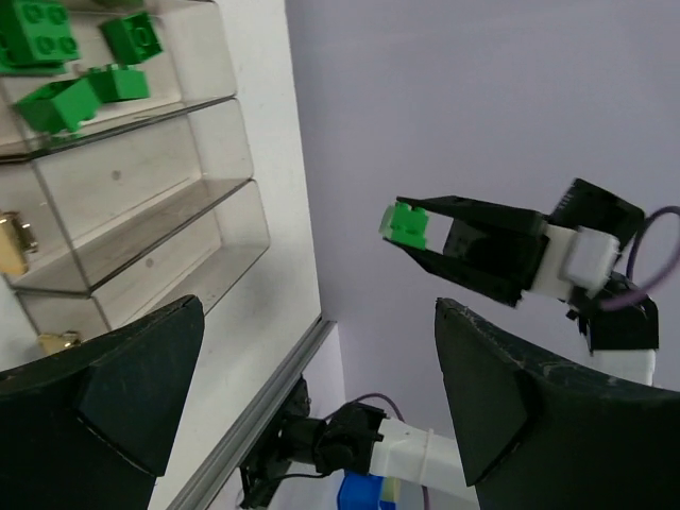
Has point column 643, row 191 got more than 90 cm of space between it and the camera?
=> nope
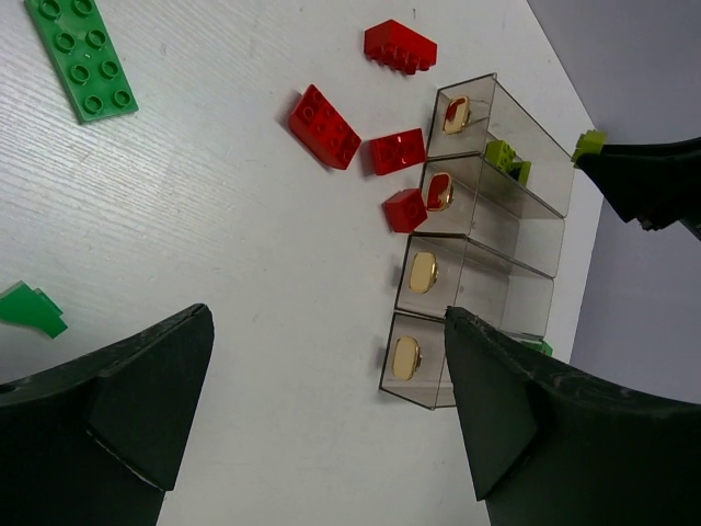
Has point column 448, row 229 got more than 100 cm of space between it and the camera?
=> nope
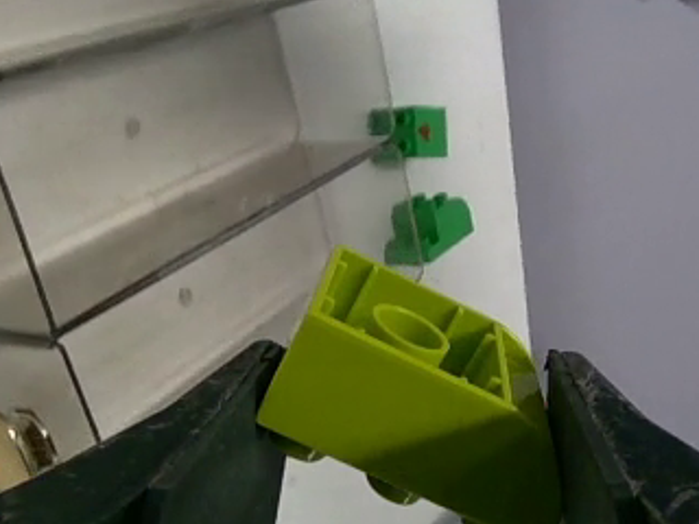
Has point column 623, row 77 got more than 40 cm of space between it and the camera?
=> yep
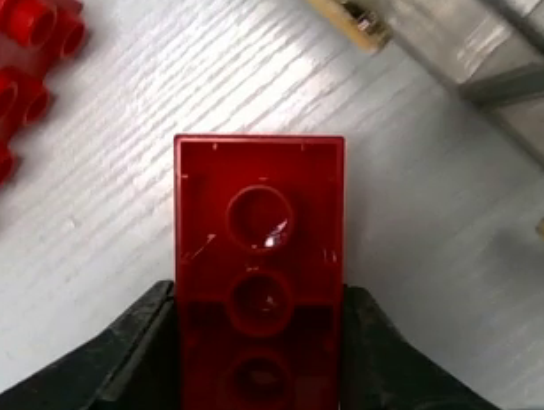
Has point column 89, row 174 got more than 9.5 cm of space between it and the camera?
=> yep
